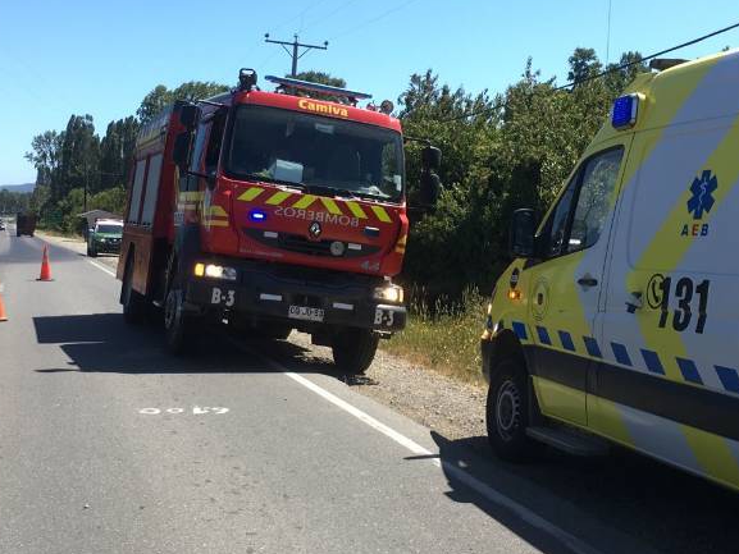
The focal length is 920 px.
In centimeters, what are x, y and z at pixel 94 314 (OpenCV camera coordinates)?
(-491, 66, 1638)

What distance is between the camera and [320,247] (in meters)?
10.4

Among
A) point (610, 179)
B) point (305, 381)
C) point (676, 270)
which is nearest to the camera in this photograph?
point (676, 270)

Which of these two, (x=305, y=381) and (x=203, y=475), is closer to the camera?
(x=203, y=475)

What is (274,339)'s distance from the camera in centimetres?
1372

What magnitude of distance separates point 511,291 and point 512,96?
474 inches

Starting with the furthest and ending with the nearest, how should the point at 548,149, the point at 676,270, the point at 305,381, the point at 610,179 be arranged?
the point at 548,149 → the point at 305,381 → the point at 610,179 → the point at 676,270

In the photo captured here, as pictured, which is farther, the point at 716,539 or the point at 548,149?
the point at 548,149

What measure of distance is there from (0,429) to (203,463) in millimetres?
1955

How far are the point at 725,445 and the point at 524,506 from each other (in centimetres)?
150

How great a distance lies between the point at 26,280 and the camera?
2448 cm

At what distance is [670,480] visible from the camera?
638 centimetres

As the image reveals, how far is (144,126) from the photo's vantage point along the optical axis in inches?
614

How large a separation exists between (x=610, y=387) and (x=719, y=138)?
1557mm

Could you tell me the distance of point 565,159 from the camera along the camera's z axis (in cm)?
1545

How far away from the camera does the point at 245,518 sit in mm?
5188

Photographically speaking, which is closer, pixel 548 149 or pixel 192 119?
pixel 192 119

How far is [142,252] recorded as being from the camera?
537 inches

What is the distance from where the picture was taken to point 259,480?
5965mm

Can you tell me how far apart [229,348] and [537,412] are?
21.7 feet

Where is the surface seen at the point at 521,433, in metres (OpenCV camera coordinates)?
(1.07, 1.10, 6.57)

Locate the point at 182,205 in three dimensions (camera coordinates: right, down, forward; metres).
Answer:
(-2.36, -0.90, 11.58)

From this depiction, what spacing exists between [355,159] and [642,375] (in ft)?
20.1
